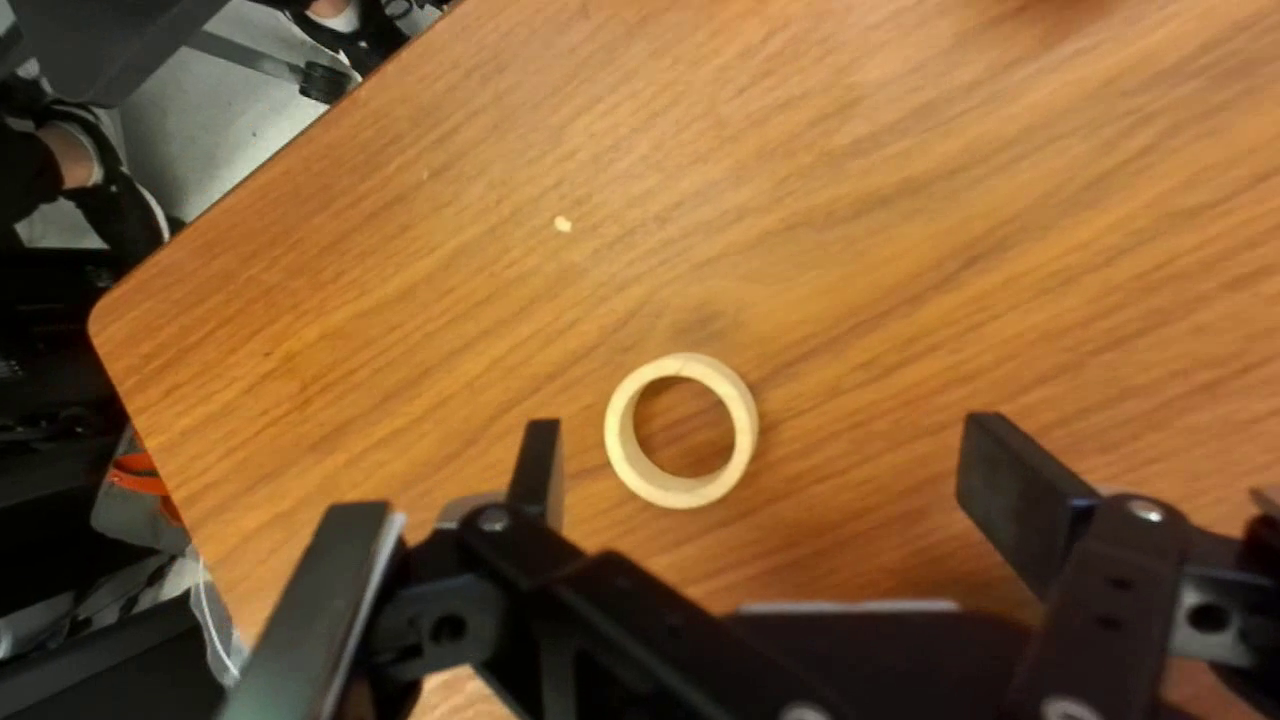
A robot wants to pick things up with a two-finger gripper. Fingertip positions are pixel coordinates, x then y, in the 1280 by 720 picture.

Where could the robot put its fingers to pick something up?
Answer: [[609, 343], [758, 514]]

